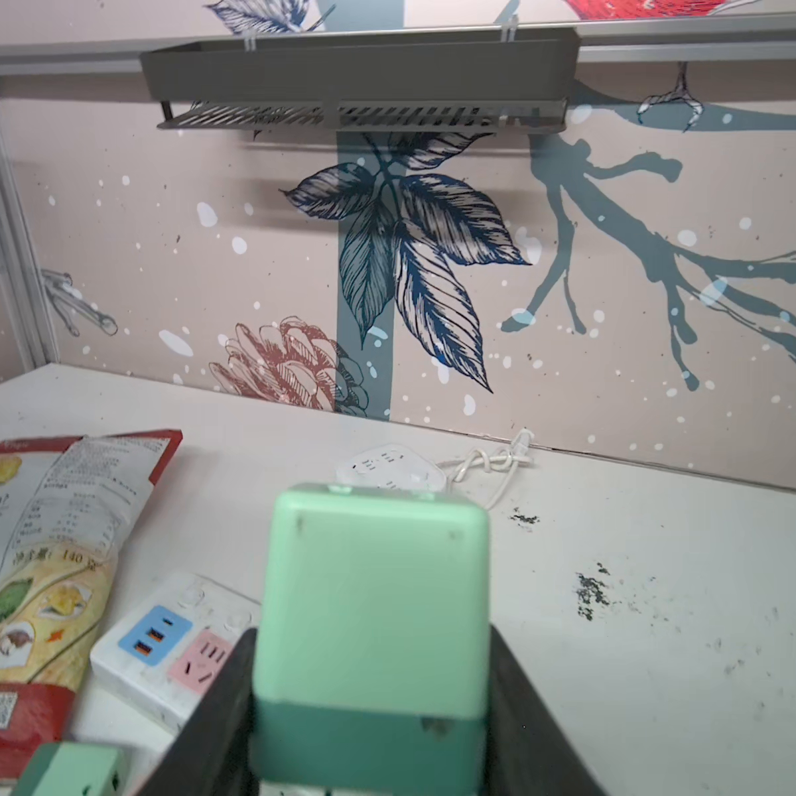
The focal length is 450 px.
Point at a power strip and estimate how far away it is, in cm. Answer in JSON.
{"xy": [160, 656], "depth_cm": 28.2}
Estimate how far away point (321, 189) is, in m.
0.59
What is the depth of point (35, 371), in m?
0.73
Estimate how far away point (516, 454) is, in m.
0.52
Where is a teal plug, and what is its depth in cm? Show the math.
Position in the image: (373, 642)
Opposite edges: (258, 631), (489, 649)
Span in the image = √((489 − 258)² + (649 − 631)²) = 232 px
Physical span ≈ 4.0 cm
Distance = focal length × physical span / span in the image = 450 × 4.0 / 232 = 7.8 cm
